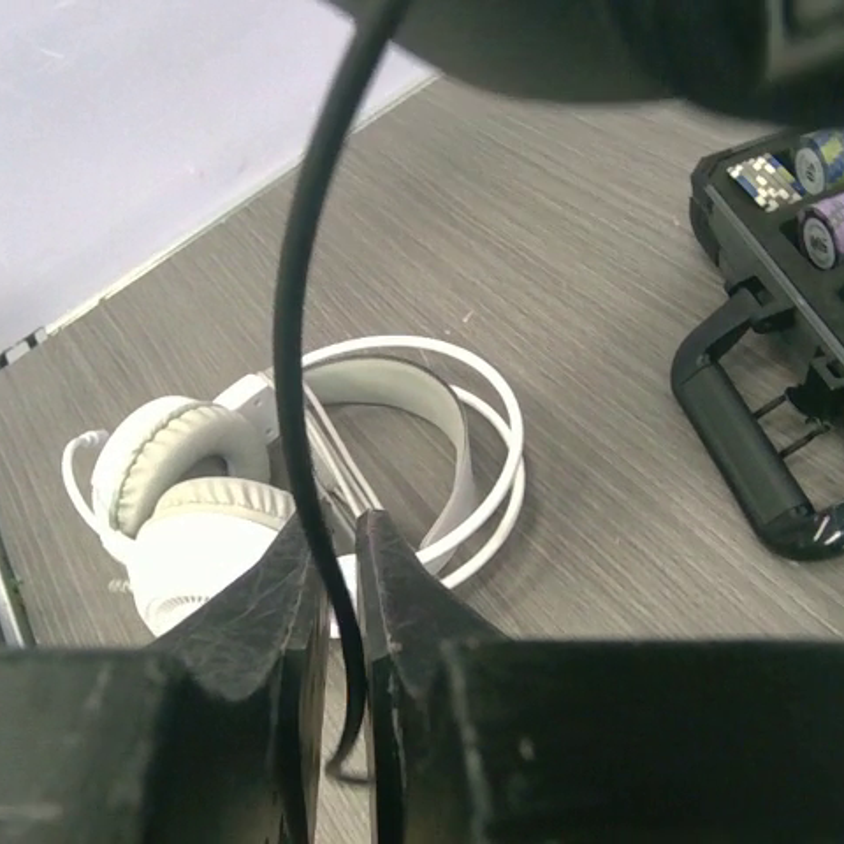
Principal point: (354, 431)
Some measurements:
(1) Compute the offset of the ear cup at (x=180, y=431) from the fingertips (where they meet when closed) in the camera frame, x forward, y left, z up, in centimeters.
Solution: 22.9, 8.4, 1.8
